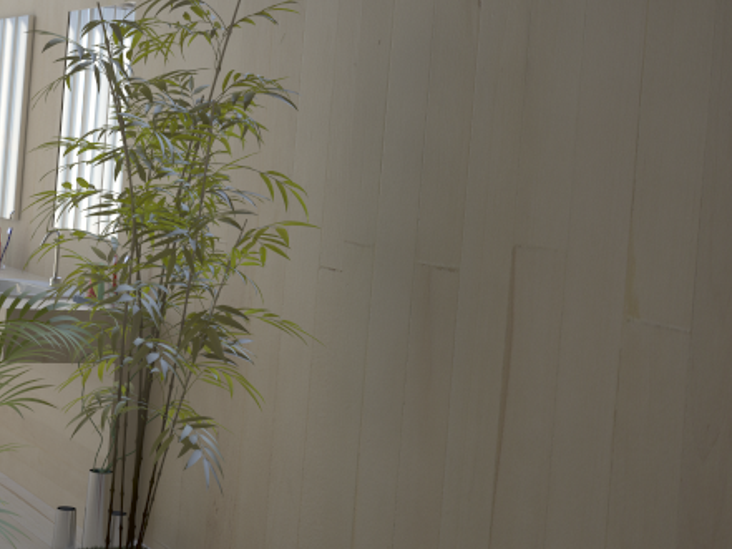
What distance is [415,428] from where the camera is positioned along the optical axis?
3.68 metres

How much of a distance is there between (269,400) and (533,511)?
1168 mm

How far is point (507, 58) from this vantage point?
3.42 meters

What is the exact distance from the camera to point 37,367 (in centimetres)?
547

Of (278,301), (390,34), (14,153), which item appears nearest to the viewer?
(390,34)

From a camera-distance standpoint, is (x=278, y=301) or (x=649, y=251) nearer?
(x=649, y=251)

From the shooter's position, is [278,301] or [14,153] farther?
[14,153]

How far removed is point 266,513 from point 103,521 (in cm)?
65

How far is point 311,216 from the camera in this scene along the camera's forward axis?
4115mm

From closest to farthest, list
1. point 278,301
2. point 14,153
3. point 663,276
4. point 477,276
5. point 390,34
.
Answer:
point 663,276, point 477,276, point 390,34, point 278,301, point 14,153

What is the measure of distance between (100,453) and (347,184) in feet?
5.09

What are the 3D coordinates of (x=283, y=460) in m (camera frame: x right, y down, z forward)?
(-0.24, 0.52, 4.21)

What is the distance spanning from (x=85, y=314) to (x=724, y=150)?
2.52m

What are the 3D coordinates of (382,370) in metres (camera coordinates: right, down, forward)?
(0.04, 0.24, 3.81)

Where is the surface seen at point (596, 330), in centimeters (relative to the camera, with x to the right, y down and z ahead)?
(47, 11, 316)

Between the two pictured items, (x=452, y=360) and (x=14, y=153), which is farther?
(x=14, y=153)

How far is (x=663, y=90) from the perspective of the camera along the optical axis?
301 centimetres

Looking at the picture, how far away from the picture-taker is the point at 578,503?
126 inches

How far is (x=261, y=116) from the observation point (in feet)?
14.3

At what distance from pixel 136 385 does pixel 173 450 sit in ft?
0.92

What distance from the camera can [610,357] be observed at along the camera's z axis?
3.12 m

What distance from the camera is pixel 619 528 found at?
10.2 feet

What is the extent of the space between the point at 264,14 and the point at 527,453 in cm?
132
